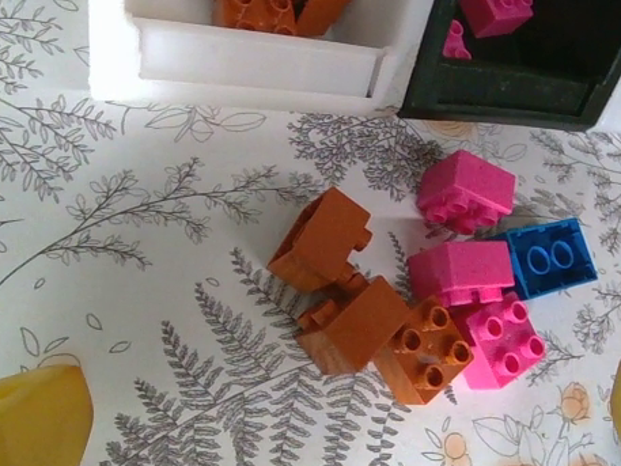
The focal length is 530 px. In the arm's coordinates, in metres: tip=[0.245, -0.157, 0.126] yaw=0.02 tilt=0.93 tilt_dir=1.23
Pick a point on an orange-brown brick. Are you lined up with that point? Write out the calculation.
Orange-brown brick: at (310, 260)
Going straight down, the gripper lands at: (214, 402)
Gap right in the image: about 0.023 m
Gap up in the image: about 0.047 m
Image right, in the arm's axes = (cos(yaw), sin(yaw)) = (cos(0.02), sin(0.02)) = (1.000, 0.020)
Image up, in the arm's axes = (-sin(yaw), cos(yaw)) = (-0.020, 1.000)
Move = gap right * image right + gap up * image up = 0.023 * (1.000, 0.020) + 0.047 * (-0.020, 1.000) = (0.022, 0.047) m
Goal = tip + move = (0.245, -0.157) + (0.022, 0.047) = (0.267, -0.110) m
Distance to move = sqrt(0.022^2 + 0.047^2) = 0.052 m
Lined up (within 0.02 m)? 0.052 >= 0.02, so no
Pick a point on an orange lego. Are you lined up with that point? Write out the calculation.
Orange lego: at (424, 356)
Going straight down, the gripper lands at: (214, 402)
Gap right in the image: about 0.076 m
Gap up in the image: about 0.016 m
Image right, in the arm's axes = (cos(yaw), sin(yaw)) = (cos(0.02), sin(0.02)) = (1.000, 0.020)
Image up, in the arm's axes = (-sin(yaw), cos(yaw)) = (-0.020, 1.000)
Move = gap right * image right + gap up * image up = 0.076 * (1.000, 0.020) + 0.016 * (-0.020, 1.000) = (0.076, 0.018) m
Goal = tip + move = (0.245, -0.157) + (0.076, 0.018) = (0.321, -0.139) m
Distance to move = sqrt(0.076^2 + 0.018^2) = 0.078 m
Lined up (within 0.02 m)? 0.078 >= 0.02, so no
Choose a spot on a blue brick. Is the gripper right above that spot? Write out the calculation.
Blue brick: at (551, 260)
Going straight down, the gripper lands at: (214, 402)
Gap right in the image: about 0.146 m
Gap up in the image: about 0.062 m
Image right, in the arm's axes = (cos(yaw), sin(yaw)) = (cos(0.02), sin(0.02)) = (1.000, 0.020)
Image up, in the arm's axes = (-sin(yaw), cos(yaw)) = (-0.020, 1.000)
Move = gap right * image right + gap up * image up = 0.146 * (1.000, 0.020) + 0.062 * (-0.020, 1.000) = (0.145, 0.065) m
Goal = tip + move = (0.245, -0.157) + (0.145, 0.065) = (0.390, -0.092) m
Distance to move = sqrt(0.145^2 + 0.065^2) = 0.159 m
Lined up (within 0.02 m)? 0.159 >= 0.02, so no
